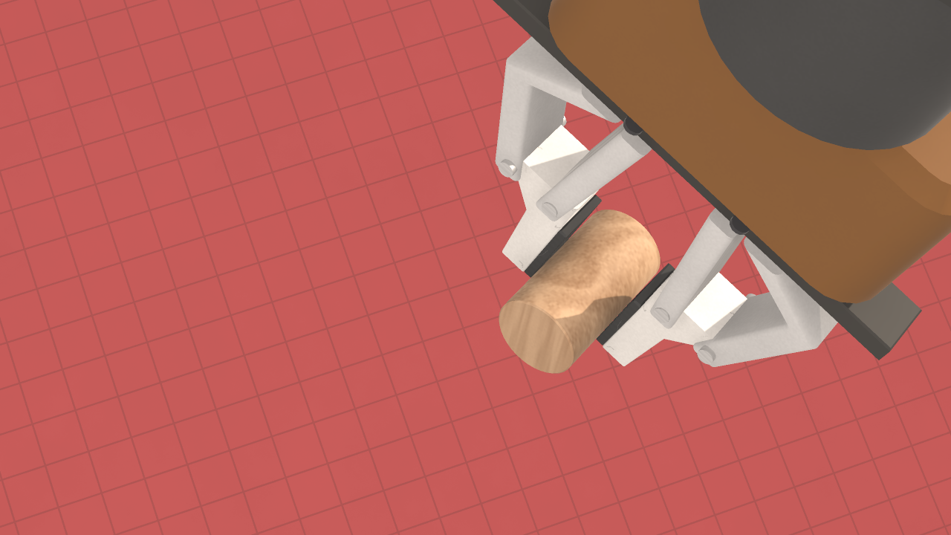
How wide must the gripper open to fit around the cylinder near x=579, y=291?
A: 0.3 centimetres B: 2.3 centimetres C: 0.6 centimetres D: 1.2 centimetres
B

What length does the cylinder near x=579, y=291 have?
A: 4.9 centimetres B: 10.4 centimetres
A

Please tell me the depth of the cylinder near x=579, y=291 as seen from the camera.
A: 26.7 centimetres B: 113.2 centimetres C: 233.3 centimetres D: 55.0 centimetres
D

